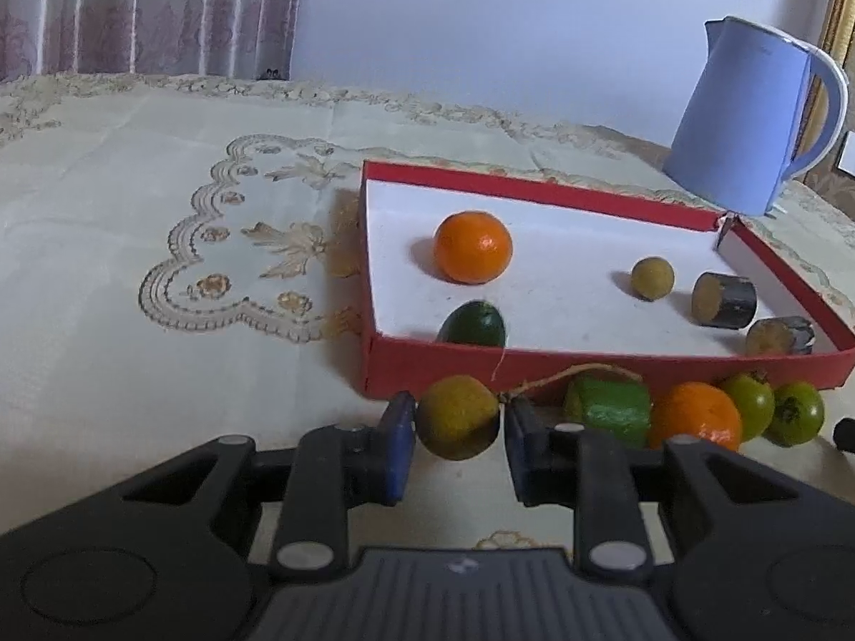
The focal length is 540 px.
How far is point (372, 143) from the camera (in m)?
0.481
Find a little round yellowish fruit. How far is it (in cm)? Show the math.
Pixel: (456, 416)
Edge pixels: (457, 375), (457, 460)
Size in pixels = 460 - 375 = 85 px
Real size ≈ 2.3 cm
Distance = focal length × real size / size in pixels = 540 × 2.3 / 85 = 14.6 cm
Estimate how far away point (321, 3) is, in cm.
118.0
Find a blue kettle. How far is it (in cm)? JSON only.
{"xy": [734, 142], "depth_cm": 55.7}
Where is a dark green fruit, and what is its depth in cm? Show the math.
Pixel: (476, 322)
Edge pixels: (446, 319), (504, 325)
Size in pixels = √((504 - 446)² + (325 - 319)²) = 58 px
Real size ≈ 2.4 cm
Distance = focal length × real size / size in pixels = 540 × 2.4 / 58 = 22.3 cm
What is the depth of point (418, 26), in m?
1.165
